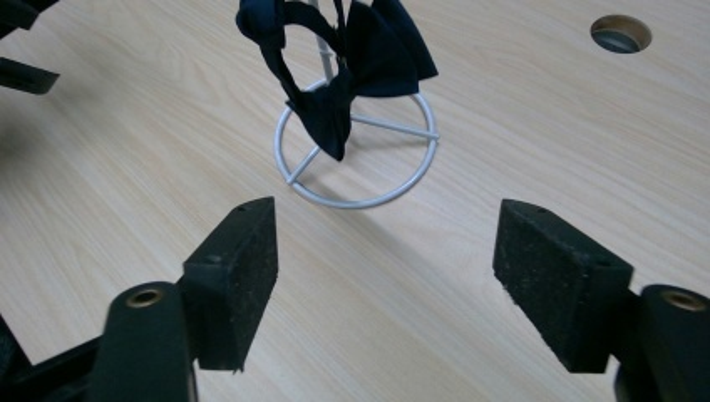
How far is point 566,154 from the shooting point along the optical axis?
28.3 cm

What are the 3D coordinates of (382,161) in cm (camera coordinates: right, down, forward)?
(2.3, -3.2, 29.9)

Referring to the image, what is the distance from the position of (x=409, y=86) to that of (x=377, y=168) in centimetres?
11.4

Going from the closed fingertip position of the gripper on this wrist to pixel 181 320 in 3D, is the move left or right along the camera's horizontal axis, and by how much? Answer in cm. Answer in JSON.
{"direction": "left", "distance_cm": 3.7}

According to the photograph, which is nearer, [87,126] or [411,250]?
[411,250]

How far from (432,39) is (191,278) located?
0.34 meters

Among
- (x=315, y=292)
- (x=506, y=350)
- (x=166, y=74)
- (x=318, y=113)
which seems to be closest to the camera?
(x=318, y=113)

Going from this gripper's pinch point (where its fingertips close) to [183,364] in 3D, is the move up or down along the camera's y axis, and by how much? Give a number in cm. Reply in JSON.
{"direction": "down", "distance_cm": 1.6}

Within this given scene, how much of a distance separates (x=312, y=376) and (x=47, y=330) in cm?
20.5

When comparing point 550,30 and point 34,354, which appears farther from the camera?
point 550,30

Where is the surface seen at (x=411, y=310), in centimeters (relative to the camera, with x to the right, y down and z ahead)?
(3.8, 7.5, 24.6)

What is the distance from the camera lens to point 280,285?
26.4cm

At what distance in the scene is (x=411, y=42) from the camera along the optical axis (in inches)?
7.00

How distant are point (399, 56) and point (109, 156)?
0.965ft

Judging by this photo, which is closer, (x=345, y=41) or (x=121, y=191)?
(x=345, y=41)

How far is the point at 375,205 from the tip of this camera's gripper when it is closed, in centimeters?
16.9

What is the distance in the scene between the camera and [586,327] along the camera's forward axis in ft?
0.23

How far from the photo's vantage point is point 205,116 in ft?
1.12

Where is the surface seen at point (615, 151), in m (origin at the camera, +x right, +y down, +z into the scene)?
(0.202, -0.038, 0.279)

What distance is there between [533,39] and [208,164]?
31.7 cm

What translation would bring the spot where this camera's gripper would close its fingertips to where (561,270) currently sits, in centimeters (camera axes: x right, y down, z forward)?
(3.4, 0.8, -3.8)

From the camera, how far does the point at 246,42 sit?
37.6 cm

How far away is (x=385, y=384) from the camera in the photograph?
22.9cm

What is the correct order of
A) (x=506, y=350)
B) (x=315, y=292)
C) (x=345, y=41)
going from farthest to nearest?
(x=315, y=292)
(x=506, y=350)
(x=345, y=41)

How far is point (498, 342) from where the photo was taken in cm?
23.2

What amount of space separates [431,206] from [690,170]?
192 millimetres

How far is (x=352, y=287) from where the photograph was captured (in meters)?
0.26
